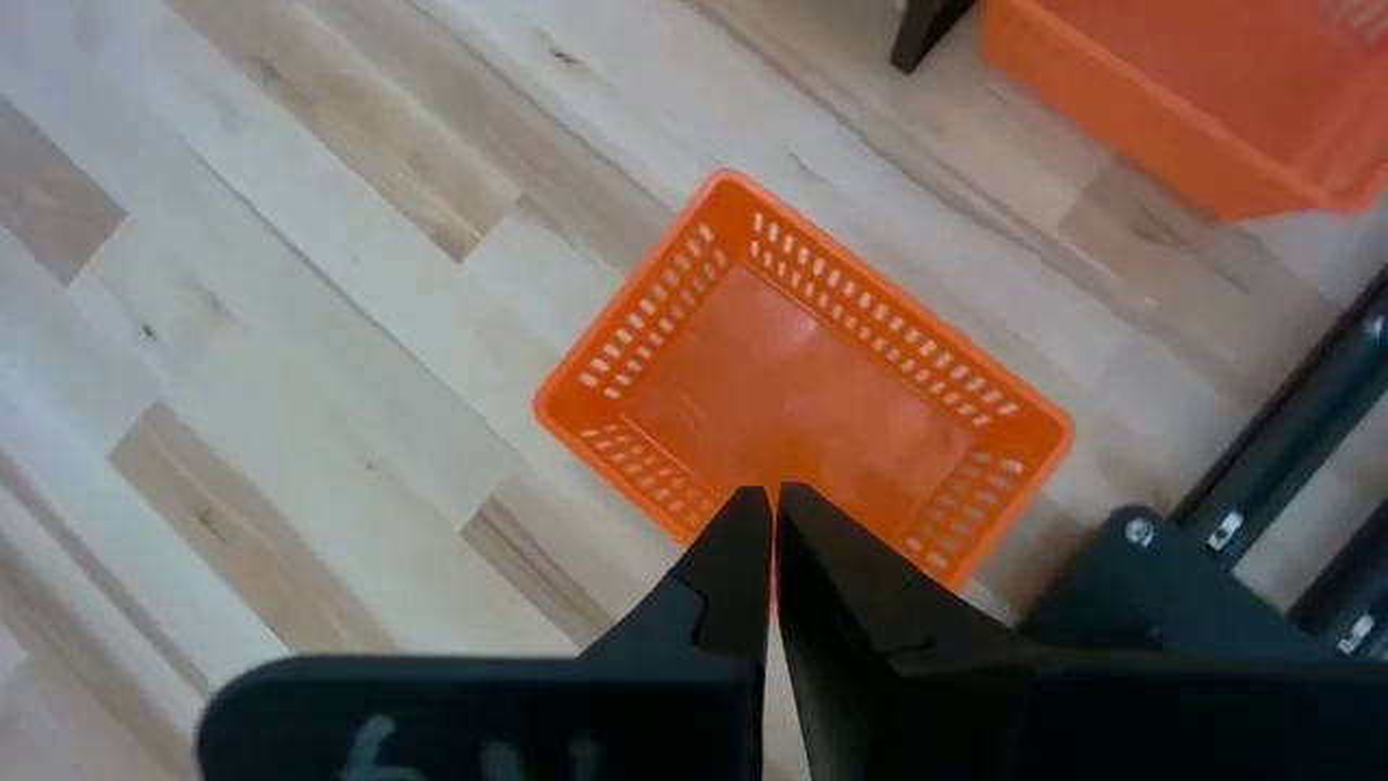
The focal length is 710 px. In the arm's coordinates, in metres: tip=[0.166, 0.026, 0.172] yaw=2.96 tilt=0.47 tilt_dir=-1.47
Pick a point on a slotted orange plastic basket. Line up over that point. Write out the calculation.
Slotted orange plastic basket: at (760, 372)
Spot straight below the gripper: (795, 482)
Error right in the picture ≈ -0.015 m
Error up in the picture ≈ 0.046 m
Picture right, in the arm's axes = (cos(yaw), sin(yaw)) = (cos(2.96), sin(2.96)) = (-0.984, 0.181)
Picture up, in the arm's axes = (-sin(yaw), cos(yaw)) = (-0.181, -0.984)
Move = error right × picture right + error up × picture up = -0.015 × (-0.984, 0.181) + 0.046 × (-0.181, -0.984) = (0.006, -0.048) m
New position = tip + move = (0.166, 0.026) + (0.006, -0.048) = (0.172, -0.022) m
Distance to move = √(0.006² + (-0.048)²) = 0.048 m
Lined up already (within 0.02 m)? 0.048 ≥ 0.02, so no
